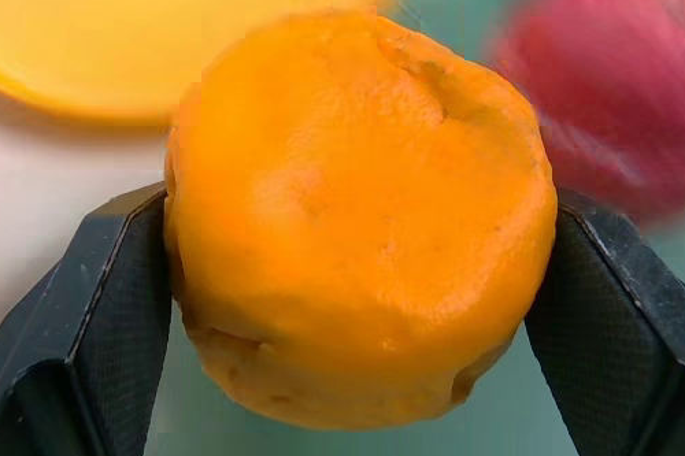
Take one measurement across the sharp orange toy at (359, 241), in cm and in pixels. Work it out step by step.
True span ~ 6.7 cm
Endpoints: (353, 430), (368, 13)
Span in the image = sqrt((368 - 353)**2 + (430 - 13)**2) = 417 px
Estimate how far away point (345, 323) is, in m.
0.066
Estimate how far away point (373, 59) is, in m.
0.088
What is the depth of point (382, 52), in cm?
8.9
